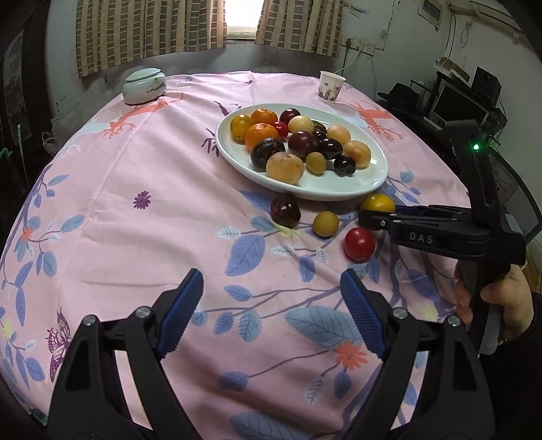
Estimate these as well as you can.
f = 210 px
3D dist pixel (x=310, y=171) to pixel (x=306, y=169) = 0.7 centimetres
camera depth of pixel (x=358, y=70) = 102.4 centimetres
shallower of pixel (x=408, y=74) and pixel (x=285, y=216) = pixel (x=285, y=216)
